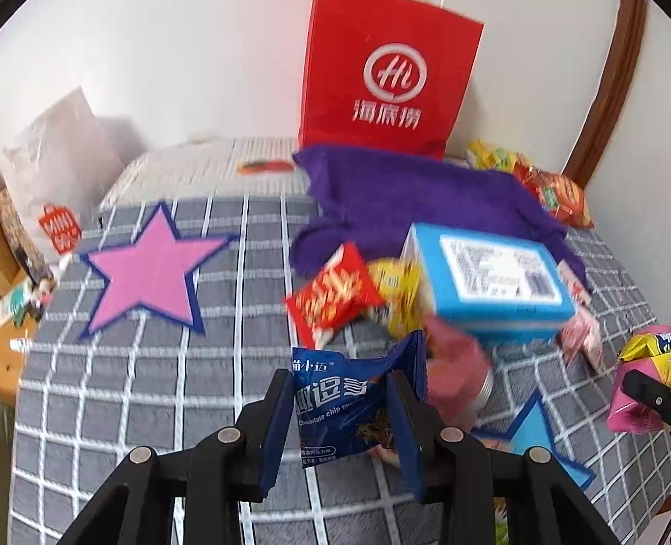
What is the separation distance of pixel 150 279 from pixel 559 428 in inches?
15.32

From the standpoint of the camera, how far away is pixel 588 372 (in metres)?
0.223

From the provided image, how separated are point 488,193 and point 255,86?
410 mm

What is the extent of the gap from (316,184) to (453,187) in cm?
22.4

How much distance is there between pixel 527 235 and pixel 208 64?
554 millimetres

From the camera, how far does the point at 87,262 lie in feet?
0.796

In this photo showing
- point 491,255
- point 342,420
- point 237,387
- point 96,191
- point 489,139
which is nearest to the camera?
point 342,420

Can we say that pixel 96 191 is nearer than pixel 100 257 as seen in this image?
No

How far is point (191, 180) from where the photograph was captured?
36.4 centimetres

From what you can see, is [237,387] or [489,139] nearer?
[237,387]

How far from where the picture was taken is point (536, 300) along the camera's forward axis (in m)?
0.205

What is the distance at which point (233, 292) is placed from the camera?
0.801 feet

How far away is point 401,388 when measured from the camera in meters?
0.093

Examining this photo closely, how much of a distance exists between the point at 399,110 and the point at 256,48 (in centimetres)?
24.7

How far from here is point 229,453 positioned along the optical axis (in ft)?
0.205

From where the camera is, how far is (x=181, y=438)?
153 mm

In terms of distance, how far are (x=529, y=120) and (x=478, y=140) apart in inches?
6.88

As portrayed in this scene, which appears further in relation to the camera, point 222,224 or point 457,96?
point 457,96

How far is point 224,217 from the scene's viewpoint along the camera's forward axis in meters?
0.308

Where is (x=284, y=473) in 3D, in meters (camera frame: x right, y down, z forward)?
(-0.031, 0.119, 0.150)

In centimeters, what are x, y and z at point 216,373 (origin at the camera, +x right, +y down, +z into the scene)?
(-8.4, 6.9, 19.1)

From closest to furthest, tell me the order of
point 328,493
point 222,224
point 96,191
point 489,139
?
1. point 328,493
2. point 222,224
3. point 96,191
4. point 489,139

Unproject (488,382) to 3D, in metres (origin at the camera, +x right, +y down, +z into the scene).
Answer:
(0.094, 0.065, 0.159)
